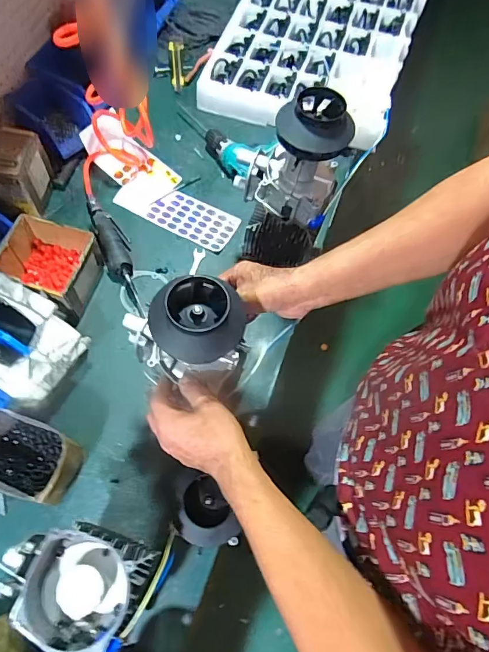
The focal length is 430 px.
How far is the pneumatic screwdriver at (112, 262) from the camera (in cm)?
85.1
